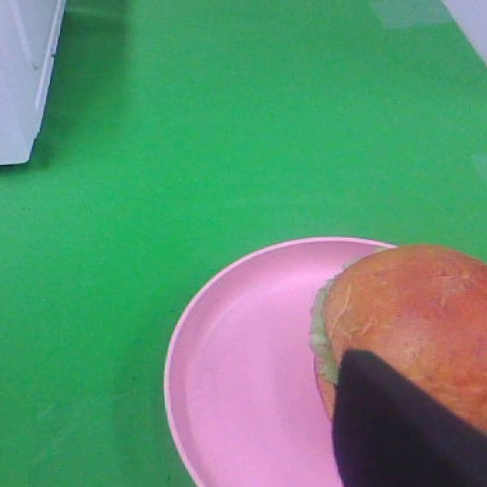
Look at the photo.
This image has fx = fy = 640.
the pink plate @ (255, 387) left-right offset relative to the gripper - right by 6 cm
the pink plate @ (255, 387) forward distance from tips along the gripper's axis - 22 cm
